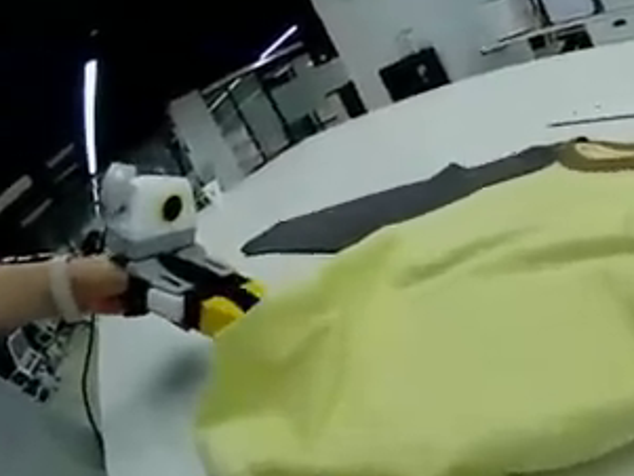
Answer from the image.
the surface at <599, 386> distance to camera: 5.0 inches
the surface at <333, 350> depth from viewpoint: 9.5 inches
greater camera distance (the surface at <142, 188>, the surface at <546, 447>): the surface at <142, 188>
